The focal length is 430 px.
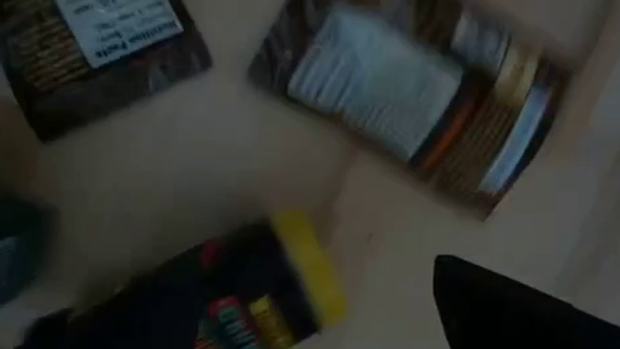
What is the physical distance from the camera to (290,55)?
183mm

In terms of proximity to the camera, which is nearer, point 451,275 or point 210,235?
point 451,275

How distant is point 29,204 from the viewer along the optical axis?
0.171 m

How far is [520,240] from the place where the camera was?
0.210 metres

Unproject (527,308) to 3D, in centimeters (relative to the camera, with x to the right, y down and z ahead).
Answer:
(3.8, 2.3, 7.6)

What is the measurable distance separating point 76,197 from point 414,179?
0.148 meters

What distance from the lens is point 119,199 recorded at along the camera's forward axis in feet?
0.586

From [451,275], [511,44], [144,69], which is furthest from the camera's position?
[511,44]

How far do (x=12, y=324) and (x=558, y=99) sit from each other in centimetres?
25.7

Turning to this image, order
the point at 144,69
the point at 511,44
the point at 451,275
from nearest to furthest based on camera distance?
the point at 451,275 < the point at 144,69 < the point at 511,44

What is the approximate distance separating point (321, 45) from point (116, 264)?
0.418 feet

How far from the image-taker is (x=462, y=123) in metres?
0.190

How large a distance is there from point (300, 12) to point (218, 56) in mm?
39

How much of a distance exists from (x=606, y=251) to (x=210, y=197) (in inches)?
7.62

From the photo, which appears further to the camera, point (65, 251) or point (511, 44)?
point (511, 44)

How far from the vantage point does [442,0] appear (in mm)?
192

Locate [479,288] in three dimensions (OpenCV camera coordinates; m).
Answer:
(0.034, 0.023, 0.087)

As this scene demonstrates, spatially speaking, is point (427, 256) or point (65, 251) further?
point (427, 256)

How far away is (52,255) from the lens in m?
0.175

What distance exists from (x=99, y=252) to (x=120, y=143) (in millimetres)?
48

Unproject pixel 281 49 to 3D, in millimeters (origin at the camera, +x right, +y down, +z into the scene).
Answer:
(-12, -52, 183)

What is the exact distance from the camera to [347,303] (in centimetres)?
19.7

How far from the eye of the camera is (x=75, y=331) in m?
0.064
